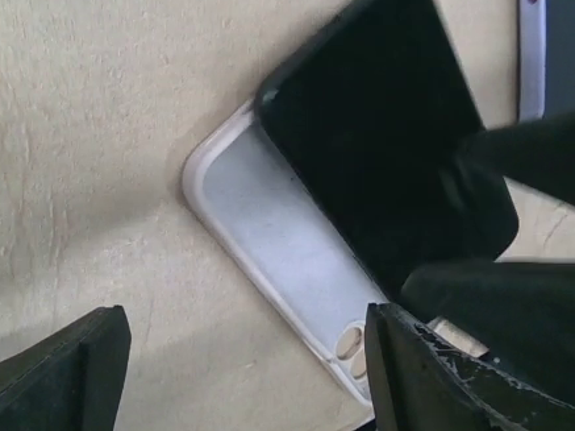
The distance from the fingertips to the black phone is 3.7 in.
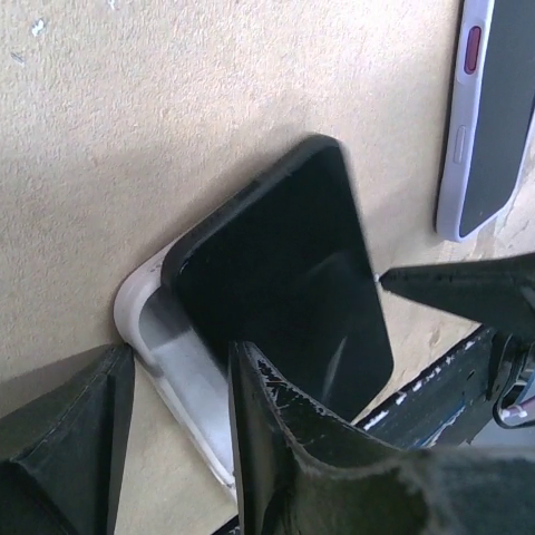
The distance from the fingertips to the black phone at 268,275 is 1.4 in.
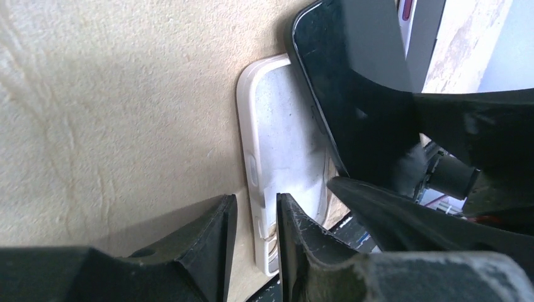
The distance from the fingertips to the white case at 284,152 is 1.4 in.
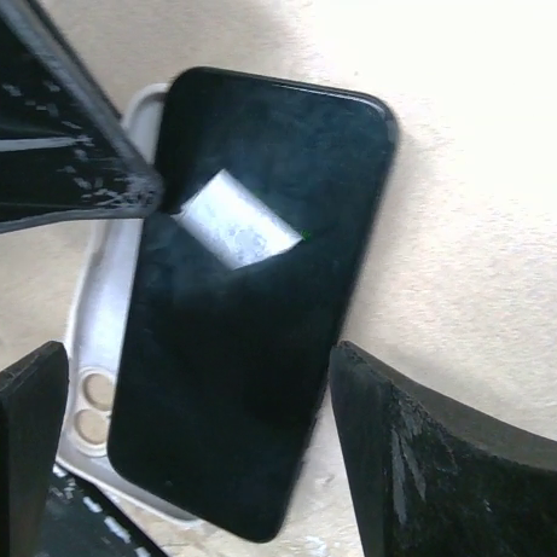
The distance from the fingertips to the black phone is 0.8 in.
